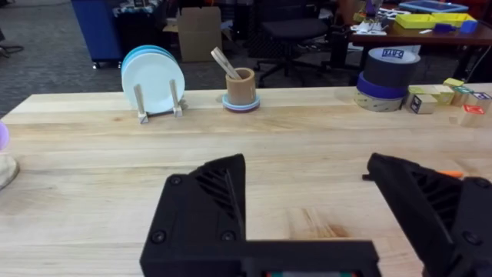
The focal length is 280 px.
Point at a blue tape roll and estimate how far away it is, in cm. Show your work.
Position in the image: (378, 91)
Opposite edges: (358, 81), (403, 96)
Size in pixels = sqrt((403 - 358)^2 + (96 - 81)^2) = 47 px
Real size: about 9.1 cm
Distance from the camera = focal length * real size / size in pixels = 280 * 9.1 / 47 = 54.2 cm
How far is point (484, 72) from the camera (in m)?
2.080
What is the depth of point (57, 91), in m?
2.676
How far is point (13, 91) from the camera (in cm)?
270.3
